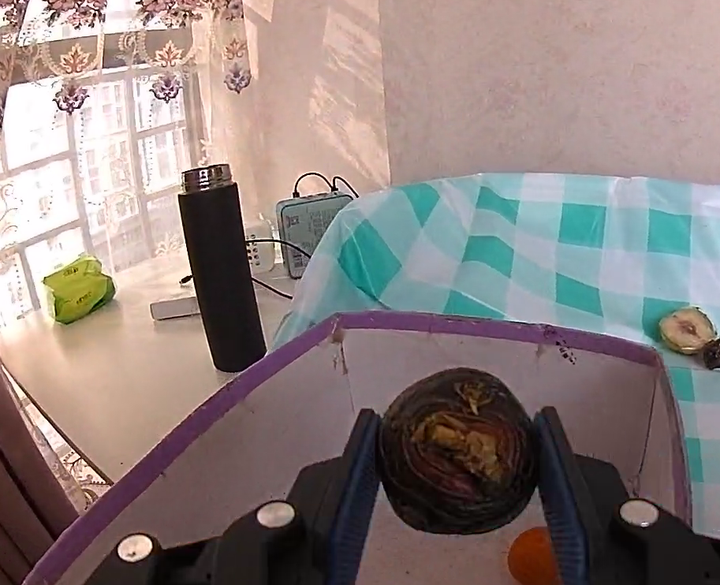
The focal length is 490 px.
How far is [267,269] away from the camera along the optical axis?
852mm

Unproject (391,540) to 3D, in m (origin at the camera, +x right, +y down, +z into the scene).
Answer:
(0.016, 0.171, 0.306)

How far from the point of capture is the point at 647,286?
1.663 ft

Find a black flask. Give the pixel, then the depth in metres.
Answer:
(222, 265), 0.496 metres

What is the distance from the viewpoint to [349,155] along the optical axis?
965 millimetres

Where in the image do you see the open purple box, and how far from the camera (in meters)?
[462, 332], 0.347 meters

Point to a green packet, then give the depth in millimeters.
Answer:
(80, 297), 767 millimeters

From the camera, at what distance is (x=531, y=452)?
10.4 cm

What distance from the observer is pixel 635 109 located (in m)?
0.807

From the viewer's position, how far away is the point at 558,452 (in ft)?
0.305

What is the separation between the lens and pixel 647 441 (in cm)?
27.7

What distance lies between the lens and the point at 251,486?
31.6cm

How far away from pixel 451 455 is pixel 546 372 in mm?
248

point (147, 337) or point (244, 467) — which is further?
point (147, 337)

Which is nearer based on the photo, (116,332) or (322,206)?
(116,332)

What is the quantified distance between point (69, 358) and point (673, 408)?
721mm

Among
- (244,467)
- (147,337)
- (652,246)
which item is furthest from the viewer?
(147,337)

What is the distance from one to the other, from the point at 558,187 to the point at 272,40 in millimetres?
742

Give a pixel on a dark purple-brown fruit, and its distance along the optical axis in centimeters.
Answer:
(457, 463), 10.0 centimeters

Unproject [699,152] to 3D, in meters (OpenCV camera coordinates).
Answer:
(0.650, -0.287, 0.756)

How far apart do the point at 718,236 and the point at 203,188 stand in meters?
0.595
